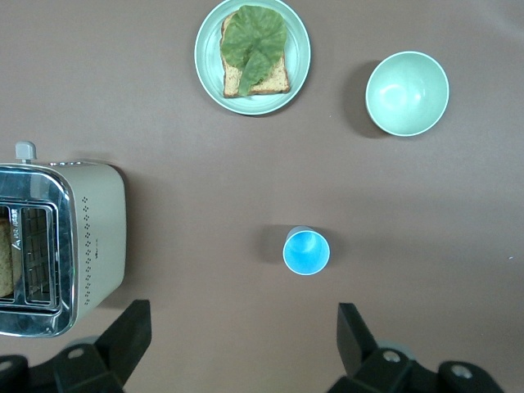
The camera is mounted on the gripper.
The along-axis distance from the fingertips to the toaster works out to 0.277 metres.
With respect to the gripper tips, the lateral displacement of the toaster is 0.276 metres left.
